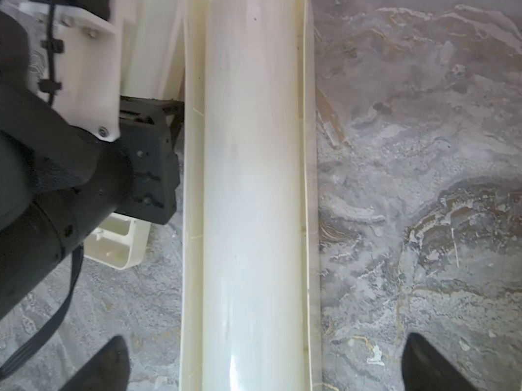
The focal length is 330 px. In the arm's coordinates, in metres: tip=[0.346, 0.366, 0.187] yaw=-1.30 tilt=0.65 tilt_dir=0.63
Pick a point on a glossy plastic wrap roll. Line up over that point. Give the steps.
Glossy plastic wrap roll: pixel (255, 183)
Going straight down, the gripper lands at: (326, 268)
Gap right in the image ≈ -0.034 m
Gap up in the image ≈ 0.055 m
Image right, in the arm's axes = (cos(yaw), sin(yaw)) = (cos(-1.30), sin(-1.30)) = (0.267, -0.964)
Image up, in the arm's axes = (-sin(yaw), cos(yaw)) = (0.964, 0.267)
Move = gap right · image right + gap up · image up = -0.034 · (0.267, -0.964) + 0.055 · (0.964, 0.267) = (0.044, 0.047) m
Goal = tip + move = (0.346, 0.366) + (0.044, 0.047) = (0.390, 0.413) m
Distance to move = √(0.044² + 0.047²) = 0.064 m
Already lined up (within 0.02 m)? 0.064 ≥ 0.02, so no
